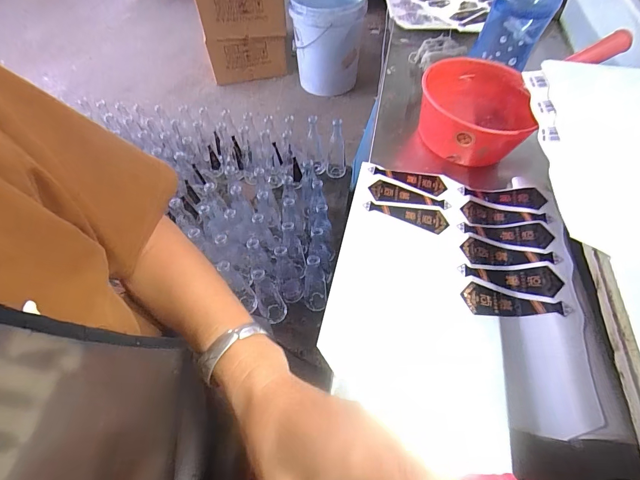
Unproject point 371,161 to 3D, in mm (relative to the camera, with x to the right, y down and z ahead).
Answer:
(74, -115, 487)

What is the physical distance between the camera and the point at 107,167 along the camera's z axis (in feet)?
0.784

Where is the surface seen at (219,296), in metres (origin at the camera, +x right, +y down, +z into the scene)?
(-0.085, 0.048, 0.287)

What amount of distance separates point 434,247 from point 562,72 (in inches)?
11.71

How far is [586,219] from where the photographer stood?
313 mm

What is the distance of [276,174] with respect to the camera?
116.5 cm

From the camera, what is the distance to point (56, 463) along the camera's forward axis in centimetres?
15.6

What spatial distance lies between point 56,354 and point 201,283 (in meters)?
0.130

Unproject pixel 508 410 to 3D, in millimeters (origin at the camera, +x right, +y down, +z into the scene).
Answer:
(178, 160, 327)

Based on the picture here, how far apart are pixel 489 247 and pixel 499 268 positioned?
30 mm

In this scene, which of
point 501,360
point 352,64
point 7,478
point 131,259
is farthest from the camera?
point 352,64

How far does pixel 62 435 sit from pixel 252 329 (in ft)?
0.427

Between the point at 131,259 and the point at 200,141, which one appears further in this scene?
the point at 200,141

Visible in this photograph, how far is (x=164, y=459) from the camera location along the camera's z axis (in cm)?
21.1

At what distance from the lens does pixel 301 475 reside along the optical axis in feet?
0.646

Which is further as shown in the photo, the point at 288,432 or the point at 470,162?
the point at 470,162

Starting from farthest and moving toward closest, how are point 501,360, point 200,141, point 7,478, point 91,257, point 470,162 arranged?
1. point 200,141
2. point 470,162
3. point 501,360
4. point 91,257
5. point 7,478

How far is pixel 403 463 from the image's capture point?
0.184m

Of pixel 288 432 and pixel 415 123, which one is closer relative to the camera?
pixel 288 432

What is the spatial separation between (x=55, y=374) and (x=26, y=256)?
59mm

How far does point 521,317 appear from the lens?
369 millimetres

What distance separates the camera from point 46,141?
19.9cm

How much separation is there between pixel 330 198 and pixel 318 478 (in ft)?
3.135
